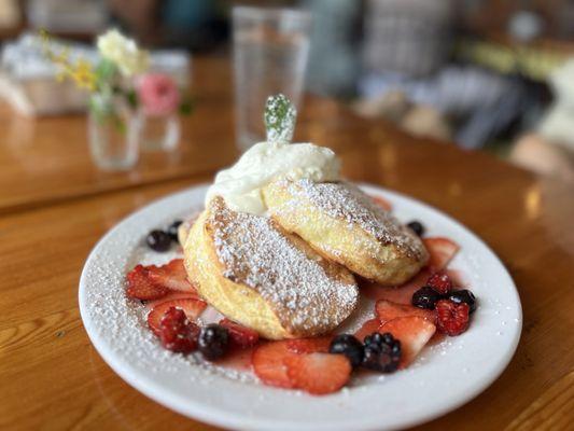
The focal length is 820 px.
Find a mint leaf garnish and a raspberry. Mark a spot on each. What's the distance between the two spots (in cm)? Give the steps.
Mint leaf garnish: pixel (279, 119), depth ~ 54.4 cm
Raspberry: pixel (178, 332), depth ~ 46.3 cm
Offset in the image plane ~ 14.1 cm
Depth offset = 54.4 - 46.3 = 8.1 cm
Distance = sqrt(offset in the image plane**2 + depth offset**2) = sqrt(14.1**2 + 8.1**2) = 16.3 cm
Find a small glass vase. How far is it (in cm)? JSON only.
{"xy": [113, 131], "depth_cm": 70.5}
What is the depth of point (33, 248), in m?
0.562
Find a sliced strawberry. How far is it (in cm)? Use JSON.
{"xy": [318, 372], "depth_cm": 44.5}
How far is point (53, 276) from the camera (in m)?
0.532
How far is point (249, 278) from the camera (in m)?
0.479
